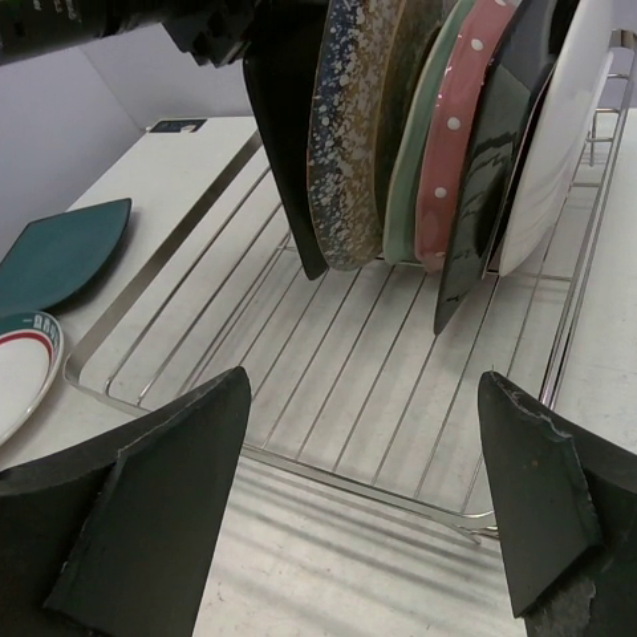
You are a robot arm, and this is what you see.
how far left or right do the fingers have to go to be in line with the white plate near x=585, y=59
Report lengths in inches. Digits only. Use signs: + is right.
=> 4.3
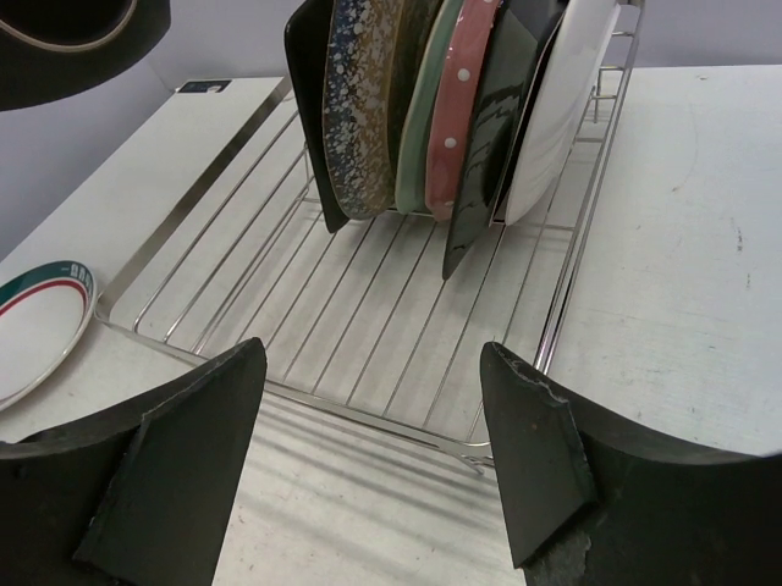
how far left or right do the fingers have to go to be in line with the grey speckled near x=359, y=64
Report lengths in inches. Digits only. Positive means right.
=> -0.5
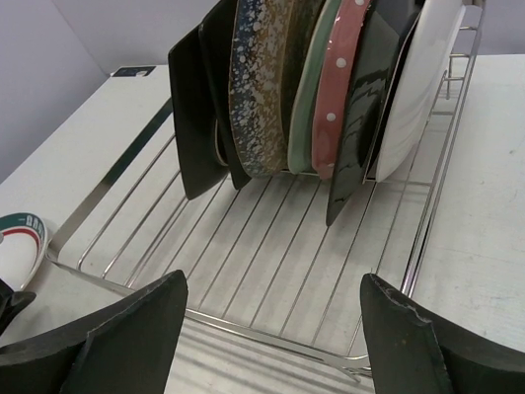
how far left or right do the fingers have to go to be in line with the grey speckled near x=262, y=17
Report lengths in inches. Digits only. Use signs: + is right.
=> -0.4
